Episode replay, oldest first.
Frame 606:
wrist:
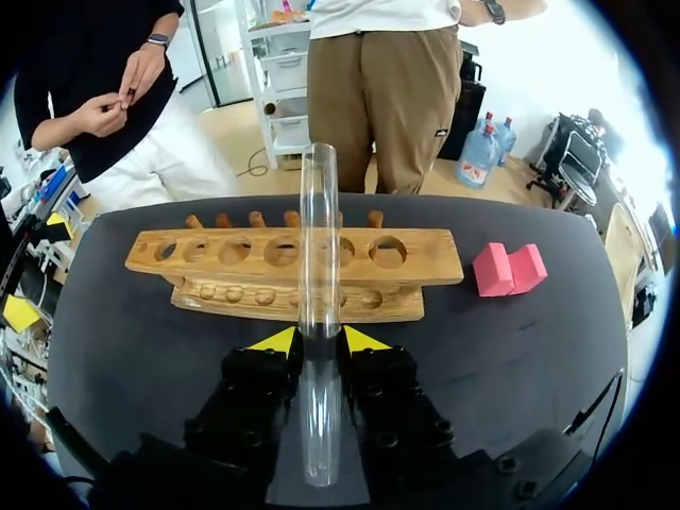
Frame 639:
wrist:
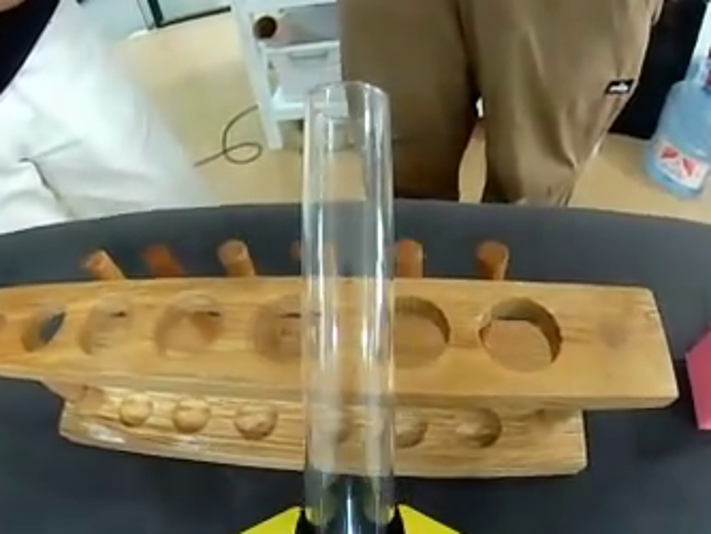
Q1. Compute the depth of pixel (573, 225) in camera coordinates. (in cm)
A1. 24.2 cm

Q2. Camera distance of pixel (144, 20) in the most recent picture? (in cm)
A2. 279.0 cm

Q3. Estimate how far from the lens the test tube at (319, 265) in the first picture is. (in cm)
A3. 10.5 cm

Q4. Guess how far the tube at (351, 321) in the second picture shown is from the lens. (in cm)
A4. 9.9 cm

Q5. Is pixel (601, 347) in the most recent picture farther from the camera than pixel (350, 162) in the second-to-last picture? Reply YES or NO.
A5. NO

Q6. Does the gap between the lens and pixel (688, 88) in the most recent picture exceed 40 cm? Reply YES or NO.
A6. YES

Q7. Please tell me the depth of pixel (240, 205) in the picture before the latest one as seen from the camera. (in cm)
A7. 26.2 cm

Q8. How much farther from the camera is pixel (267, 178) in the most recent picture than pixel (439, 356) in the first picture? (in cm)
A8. 133.1 cm

